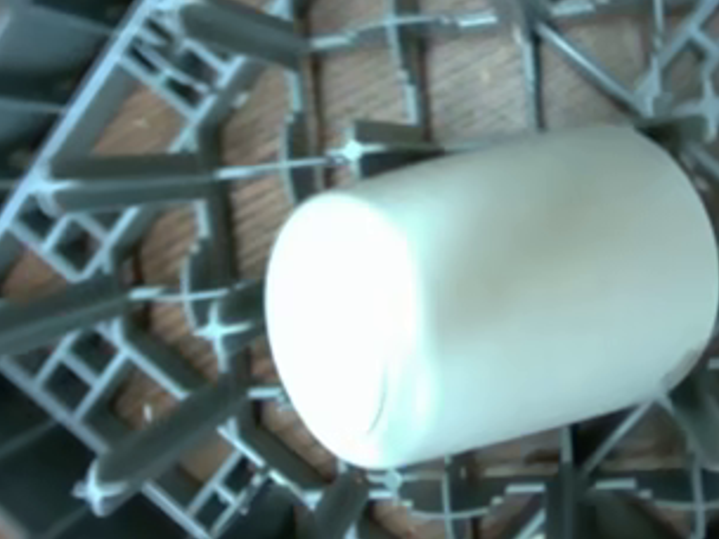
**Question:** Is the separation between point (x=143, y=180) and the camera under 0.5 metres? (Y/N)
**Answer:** Y

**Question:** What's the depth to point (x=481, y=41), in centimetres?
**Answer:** Approximately 24.5 centimetres.

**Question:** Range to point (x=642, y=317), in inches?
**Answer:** Depth: 6.3 inches.

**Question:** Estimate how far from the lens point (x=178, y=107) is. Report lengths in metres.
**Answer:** About 0.265 metres.

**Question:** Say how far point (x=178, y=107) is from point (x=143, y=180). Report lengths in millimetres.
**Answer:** Best guess: 43 millimetres.

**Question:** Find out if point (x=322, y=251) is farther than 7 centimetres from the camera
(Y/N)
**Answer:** Y

